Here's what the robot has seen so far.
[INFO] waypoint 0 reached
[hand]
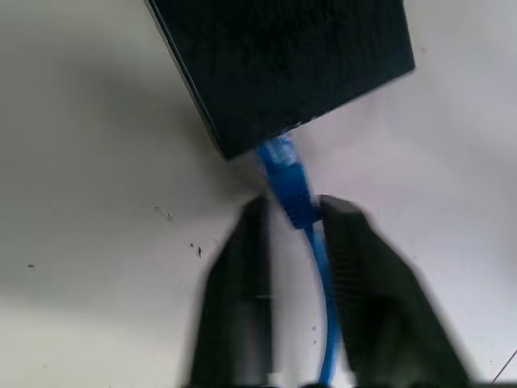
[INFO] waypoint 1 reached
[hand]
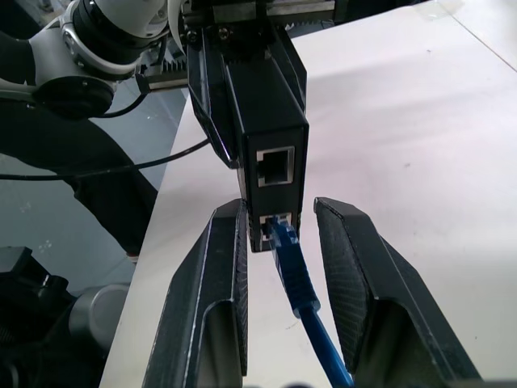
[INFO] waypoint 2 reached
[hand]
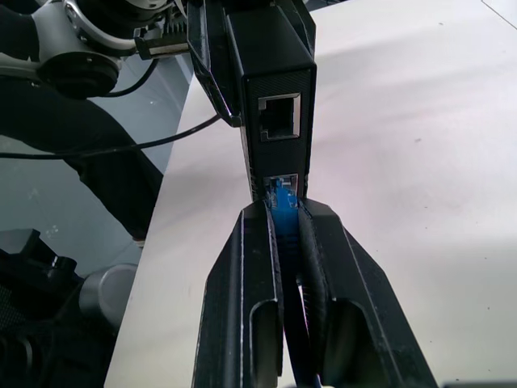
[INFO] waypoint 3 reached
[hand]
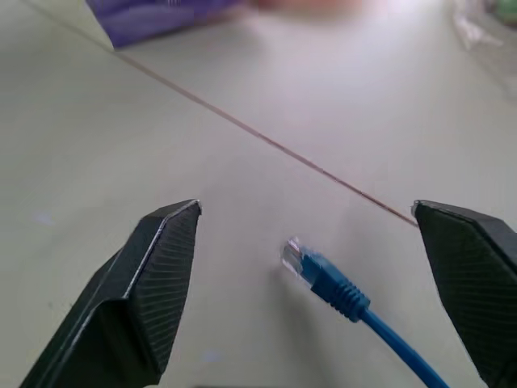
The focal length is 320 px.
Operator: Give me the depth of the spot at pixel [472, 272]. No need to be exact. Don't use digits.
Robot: Three inches
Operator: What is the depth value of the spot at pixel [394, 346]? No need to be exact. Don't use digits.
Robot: Four inches
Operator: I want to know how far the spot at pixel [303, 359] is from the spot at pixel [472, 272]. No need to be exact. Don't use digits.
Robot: Three inches
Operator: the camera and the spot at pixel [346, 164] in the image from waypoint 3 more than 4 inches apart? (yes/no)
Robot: Yes
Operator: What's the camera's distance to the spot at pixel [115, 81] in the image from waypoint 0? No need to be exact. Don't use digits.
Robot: Three inches
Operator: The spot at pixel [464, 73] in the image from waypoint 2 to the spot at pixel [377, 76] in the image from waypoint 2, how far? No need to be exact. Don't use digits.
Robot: Three inches
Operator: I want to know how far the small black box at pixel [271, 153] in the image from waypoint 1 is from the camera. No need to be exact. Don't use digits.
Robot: Four inches
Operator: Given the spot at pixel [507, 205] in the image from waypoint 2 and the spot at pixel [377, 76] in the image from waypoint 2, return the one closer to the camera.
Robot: The spot at pixel [507, 205] in the image from waypoint 2
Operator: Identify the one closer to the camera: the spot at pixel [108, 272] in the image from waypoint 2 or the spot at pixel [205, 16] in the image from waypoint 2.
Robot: The spot at pixel [205, 16] in the image from waypoint 2
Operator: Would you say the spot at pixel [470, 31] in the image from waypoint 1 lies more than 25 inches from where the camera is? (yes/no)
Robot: No
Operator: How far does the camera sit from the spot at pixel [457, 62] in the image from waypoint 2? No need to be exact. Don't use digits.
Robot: Twelve inches
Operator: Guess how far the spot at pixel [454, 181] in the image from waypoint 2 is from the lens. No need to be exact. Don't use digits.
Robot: Nine inches
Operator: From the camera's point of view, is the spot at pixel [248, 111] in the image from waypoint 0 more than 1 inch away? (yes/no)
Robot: Yes
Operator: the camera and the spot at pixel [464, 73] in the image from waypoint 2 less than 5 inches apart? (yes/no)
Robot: No
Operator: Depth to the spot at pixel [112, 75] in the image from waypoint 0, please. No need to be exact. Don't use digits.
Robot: Three inches
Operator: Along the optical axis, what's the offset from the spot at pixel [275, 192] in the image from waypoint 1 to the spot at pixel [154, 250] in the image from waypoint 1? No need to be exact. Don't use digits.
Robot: Eight inches
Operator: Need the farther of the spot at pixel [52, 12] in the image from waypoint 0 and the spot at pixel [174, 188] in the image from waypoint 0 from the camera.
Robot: The spot at pixel [174, 188] in the image from waypoint 0
